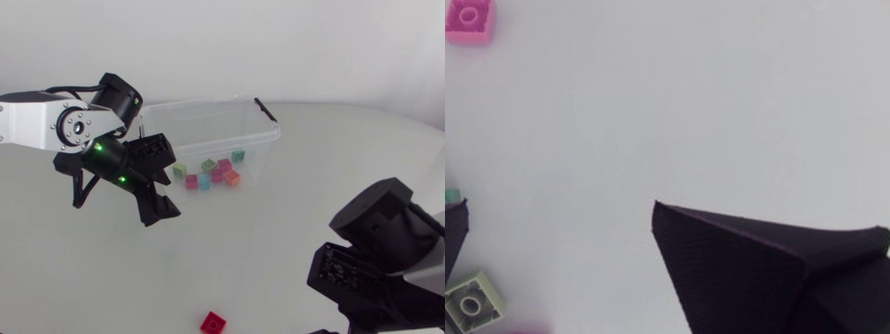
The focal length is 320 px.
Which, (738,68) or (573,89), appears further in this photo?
(738,68)

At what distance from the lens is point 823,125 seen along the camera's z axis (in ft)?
0.960

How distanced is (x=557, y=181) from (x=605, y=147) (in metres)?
0.039

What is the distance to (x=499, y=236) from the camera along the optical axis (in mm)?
184

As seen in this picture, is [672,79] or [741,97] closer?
[672,79]

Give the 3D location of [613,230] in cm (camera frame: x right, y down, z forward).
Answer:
(-3.5, 4.3, 21.2)

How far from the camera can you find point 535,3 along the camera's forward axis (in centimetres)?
19.9

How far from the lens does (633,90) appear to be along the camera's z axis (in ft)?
0.728

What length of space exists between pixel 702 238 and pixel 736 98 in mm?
191

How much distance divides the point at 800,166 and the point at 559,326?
0.235 metres

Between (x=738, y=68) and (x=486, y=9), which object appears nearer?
(x=486, y=9)

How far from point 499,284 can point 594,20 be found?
20.2cm

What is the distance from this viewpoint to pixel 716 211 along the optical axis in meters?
0.241

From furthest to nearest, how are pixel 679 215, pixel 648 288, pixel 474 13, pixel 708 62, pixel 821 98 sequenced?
1. pixel 821 98
2. pixel 708 62
3. pixel 648 288
4. pixel 474 13
5. pixel 679 215

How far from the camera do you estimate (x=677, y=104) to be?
23.4 centimetres

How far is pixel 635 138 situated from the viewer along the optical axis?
0.220 m

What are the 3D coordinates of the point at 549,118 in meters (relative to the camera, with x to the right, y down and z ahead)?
(-0.078, -0.032, 0.199)

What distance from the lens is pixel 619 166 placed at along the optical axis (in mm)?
215

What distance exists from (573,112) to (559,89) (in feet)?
0.064

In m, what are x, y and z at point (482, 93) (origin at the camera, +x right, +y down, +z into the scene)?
(-0.122, -0.049, 0.183)

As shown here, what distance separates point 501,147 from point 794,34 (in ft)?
0.944

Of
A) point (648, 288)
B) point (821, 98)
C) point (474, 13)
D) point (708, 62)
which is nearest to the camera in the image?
point (474, 13)

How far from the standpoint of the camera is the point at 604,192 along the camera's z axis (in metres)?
0.211
